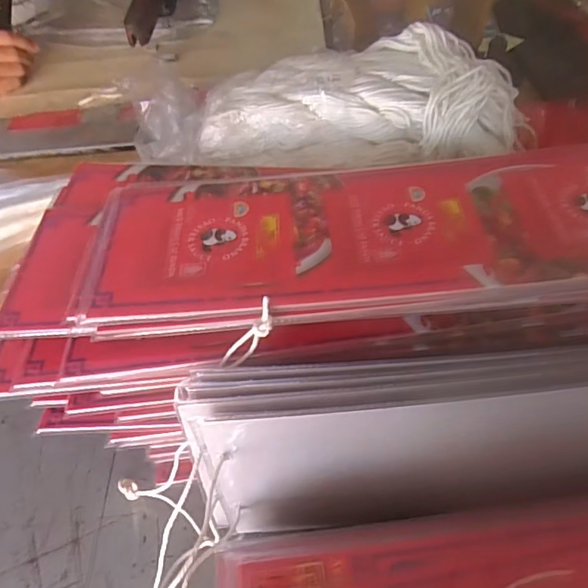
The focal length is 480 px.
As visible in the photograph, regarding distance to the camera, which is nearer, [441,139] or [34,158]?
[441,139]

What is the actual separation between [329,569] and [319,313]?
12.0 cm

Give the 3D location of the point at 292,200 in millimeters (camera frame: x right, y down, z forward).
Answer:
(-1, -58, 298)

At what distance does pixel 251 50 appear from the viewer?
706 millimetres

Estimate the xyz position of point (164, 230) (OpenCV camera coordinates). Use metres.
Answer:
(-0.077, -0.037, 0.286)

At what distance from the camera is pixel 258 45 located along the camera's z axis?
71.3cm

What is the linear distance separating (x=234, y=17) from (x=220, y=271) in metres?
0.672

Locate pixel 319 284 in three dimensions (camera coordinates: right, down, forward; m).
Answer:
(0.013, -0.005, 0.257)

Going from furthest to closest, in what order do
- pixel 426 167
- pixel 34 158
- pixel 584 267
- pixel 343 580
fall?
pixel 34 158
pixel 426 167
pixel 584 267
pixel 343 580

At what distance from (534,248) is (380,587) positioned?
0.185 meters

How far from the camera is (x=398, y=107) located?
0.352 m

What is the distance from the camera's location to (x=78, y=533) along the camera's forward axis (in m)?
0.312

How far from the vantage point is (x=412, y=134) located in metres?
0.369

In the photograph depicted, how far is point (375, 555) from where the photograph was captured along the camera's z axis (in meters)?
0.228

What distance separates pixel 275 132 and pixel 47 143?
376mm

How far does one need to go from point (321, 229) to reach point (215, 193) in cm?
7.5

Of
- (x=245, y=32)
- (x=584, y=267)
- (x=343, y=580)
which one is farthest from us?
(x=245, y=32)

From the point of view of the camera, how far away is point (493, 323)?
282 millimetres

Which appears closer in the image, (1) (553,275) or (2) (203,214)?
(1) (553,275)

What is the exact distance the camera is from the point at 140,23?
0.607 meters

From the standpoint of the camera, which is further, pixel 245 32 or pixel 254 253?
pixel 245 32

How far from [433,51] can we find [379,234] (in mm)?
197

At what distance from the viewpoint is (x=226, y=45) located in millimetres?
718
